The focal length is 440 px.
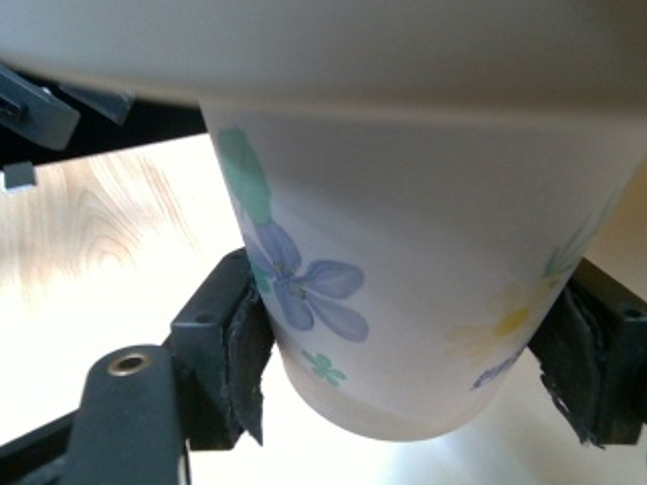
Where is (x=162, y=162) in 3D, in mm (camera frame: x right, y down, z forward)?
(-143, -72, 407)

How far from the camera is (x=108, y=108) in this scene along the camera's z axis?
1.011ft

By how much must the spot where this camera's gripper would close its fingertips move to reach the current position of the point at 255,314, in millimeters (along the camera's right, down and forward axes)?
(-30, 6, -32)

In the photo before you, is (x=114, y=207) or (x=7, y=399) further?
(x=114, y=207)

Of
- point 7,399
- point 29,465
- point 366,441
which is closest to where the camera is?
point 29,465

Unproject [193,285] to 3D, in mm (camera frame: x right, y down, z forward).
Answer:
(-77, 26, 269)

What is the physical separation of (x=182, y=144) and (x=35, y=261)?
186mm

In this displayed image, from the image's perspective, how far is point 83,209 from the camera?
0.35 m

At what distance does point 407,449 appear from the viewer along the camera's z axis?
0.17m

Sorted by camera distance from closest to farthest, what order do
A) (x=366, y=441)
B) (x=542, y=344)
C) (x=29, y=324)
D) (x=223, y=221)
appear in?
(x=542, y=344) < (x=366, y=441) < (x=29, y=324) < (x=223, y=221)

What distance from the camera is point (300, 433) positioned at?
176mm

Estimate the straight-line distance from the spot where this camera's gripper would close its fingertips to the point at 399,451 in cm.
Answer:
9.3

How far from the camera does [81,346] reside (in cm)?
23.4

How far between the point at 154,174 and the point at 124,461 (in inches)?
14.45

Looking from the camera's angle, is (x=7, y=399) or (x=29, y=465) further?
(x=7, y=399)

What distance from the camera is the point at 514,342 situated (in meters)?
0.07

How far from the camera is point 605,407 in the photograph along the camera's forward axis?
0.223 feet

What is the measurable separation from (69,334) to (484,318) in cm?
24.0

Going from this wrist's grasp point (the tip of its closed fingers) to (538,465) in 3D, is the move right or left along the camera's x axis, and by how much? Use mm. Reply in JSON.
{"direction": "right", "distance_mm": 65}

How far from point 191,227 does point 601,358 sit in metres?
0.29

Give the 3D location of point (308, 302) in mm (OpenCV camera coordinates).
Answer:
(-2, 9, 65)

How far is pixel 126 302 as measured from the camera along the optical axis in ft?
0.85

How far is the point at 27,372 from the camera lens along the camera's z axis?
0.727 ft

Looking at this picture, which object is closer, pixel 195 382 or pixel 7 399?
pixel 195 382

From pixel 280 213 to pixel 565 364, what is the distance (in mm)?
59

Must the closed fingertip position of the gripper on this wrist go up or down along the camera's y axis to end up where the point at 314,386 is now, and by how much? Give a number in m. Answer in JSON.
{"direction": "down", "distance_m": 0.020}

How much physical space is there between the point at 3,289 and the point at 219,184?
16.0 centimetres
